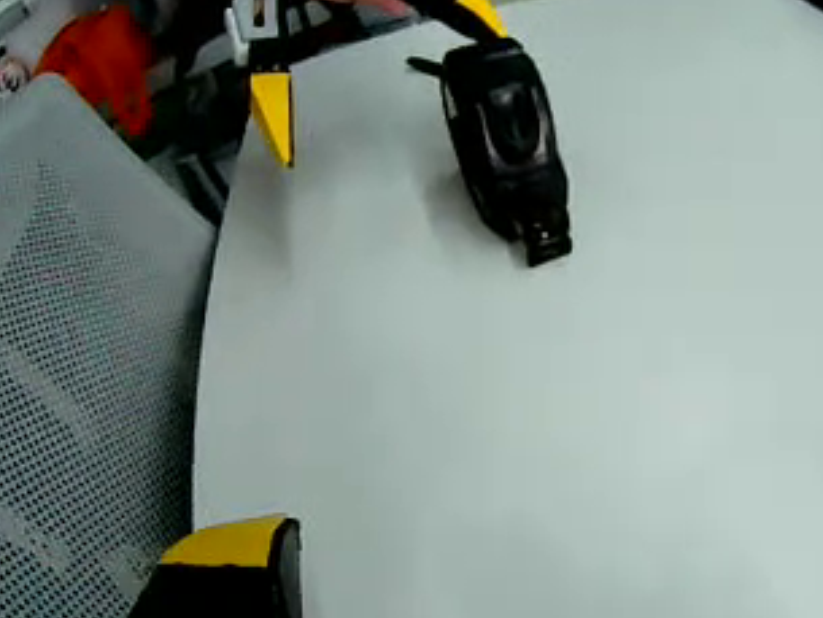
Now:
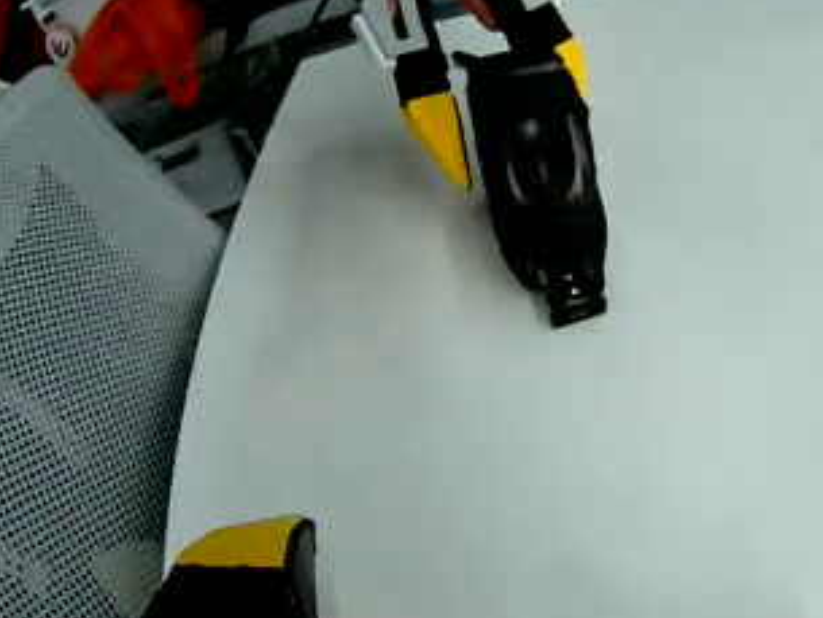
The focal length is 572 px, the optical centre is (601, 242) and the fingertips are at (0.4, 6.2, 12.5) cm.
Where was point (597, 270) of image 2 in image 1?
[563, 216]
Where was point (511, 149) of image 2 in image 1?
[487, 115]
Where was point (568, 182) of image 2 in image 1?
[534, 143]
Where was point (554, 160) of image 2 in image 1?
[524, 123]
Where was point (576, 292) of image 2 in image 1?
[546, 235]
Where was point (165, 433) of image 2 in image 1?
[175, 413]
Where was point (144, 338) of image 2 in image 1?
[150, 323]
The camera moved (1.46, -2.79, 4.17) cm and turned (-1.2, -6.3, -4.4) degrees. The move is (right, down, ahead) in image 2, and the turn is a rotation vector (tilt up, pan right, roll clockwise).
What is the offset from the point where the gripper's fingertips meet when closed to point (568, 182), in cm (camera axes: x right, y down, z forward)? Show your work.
In image 1: (534, 143)
Lens distortion: small
Without the rotation = (534, 143) rotated by (1.2, 6.3, 4.4) degrees = (605, 129)
Shift in y = 129 - 182 = -53 px
Pixels from centre = 129 - 242 = -113 px
Depth = (focal length * move down - pixels from centre * move ahead) / shift = (572 * (-2.79) - (-113) * 4.17) / (-53) = (-1595.88 - (-471.21)) / (-53) = -1124.67 / (-53) = 21.2 cm
Right of the camera = (x - centre x) * depth / focal length = (568 - 601) * 21.2 / 572 = -1.2 cm
Down from the camera = (y - centre y) * depth / focal length = (182 - 242) * 21.2 / 572 = -2.2 cm
From the fingertips = (right, down, depth) - fingertips = (-1.2, -2.2, 21.2) - (0.4, 6.2, 12.5) = (-1.6, -8.4, 8.7) cm
Between the fingers? no
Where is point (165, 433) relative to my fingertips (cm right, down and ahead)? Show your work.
In image 1: (175, 413)
Lens distortion: too large to triangulate
Depth by eye: about 20.6 cm
Right of the camera: about -21.0 cm
Down from the camera: about 9.2 cm
From the fingertips = (right, down, depth) - fingertips = (-21.0, 9.2, 20.6) - (0.4, 6.2, 12.5) = (-21.4, 3.0, 8.1) cm
Between the fingers? no
